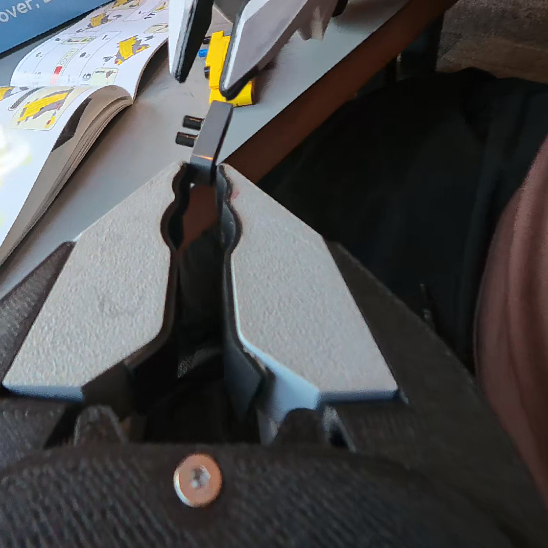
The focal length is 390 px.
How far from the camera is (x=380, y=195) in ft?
0.964

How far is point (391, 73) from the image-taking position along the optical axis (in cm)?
76.6

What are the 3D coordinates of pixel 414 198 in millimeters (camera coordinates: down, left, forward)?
(-55, -92, 283)

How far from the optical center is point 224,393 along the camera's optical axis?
14.7 cm

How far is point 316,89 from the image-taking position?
0.703 ft

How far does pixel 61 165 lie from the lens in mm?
191

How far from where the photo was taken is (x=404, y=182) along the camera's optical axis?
289 mm

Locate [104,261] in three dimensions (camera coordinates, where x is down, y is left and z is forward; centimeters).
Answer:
(-0.3, 3.9, 8.5)

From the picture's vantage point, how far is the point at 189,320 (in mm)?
164

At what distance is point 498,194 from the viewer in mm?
257

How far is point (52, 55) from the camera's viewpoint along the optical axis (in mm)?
258

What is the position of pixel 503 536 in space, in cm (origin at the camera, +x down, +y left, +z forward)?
(3.1, -2.7, 6.1)
